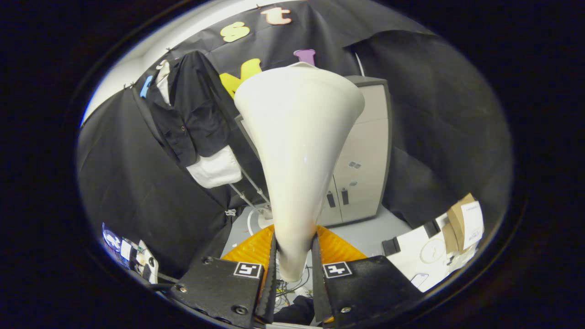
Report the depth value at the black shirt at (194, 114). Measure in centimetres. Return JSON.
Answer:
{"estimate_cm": 46.2}
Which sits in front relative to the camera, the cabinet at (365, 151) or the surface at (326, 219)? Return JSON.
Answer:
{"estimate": "cabinet at (365, 151)"}
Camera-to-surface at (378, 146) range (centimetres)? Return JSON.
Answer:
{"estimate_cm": 51.2}
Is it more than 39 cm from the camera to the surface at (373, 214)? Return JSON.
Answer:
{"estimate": true}
